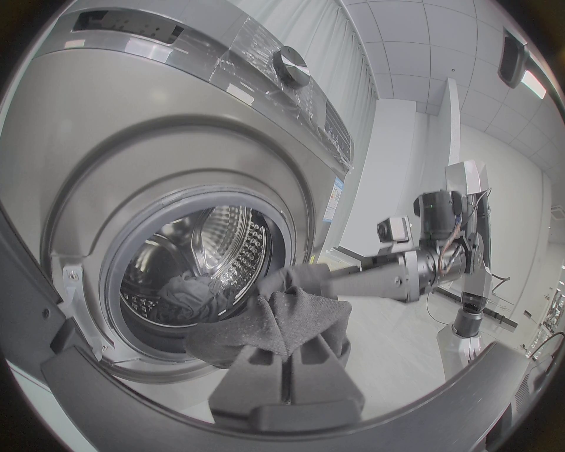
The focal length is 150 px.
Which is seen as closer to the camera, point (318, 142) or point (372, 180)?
point (318, 142)

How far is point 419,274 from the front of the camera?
4.27 inches

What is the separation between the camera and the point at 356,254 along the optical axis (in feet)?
7.577

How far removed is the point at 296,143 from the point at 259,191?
0.089 m

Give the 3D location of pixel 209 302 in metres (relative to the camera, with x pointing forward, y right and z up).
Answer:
(0.314, -0.170, -0.181)

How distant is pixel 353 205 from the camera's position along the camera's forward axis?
91.28 inches

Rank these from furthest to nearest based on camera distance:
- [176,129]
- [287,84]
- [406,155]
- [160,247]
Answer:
[406,155] > [160,247] > [287,84] > [176,129]

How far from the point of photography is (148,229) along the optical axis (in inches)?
4.45

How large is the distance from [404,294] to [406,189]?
255.6 centimetres

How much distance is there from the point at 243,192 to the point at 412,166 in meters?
2.688

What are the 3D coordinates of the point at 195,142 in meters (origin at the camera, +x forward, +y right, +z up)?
(0.124, -0.083, 0.079)

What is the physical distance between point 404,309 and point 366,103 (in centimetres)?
257.1

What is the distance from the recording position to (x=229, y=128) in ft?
0.455

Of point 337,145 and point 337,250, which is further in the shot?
point 337,250

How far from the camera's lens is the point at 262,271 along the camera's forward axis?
14.42 inches

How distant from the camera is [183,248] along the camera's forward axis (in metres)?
0.413

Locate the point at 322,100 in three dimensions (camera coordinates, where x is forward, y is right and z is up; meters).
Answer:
(0.217, 0.071, 0.221)

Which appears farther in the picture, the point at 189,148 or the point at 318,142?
the point at 318,142

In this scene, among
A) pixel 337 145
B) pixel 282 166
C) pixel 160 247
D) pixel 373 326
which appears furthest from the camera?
pixel 373 326

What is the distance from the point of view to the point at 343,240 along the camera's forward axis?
2.451 meters

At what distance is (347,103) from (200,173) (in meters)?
1.829

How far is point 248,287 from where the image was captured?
1.240 ft

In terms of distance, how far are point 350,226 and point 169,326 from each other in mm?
2531
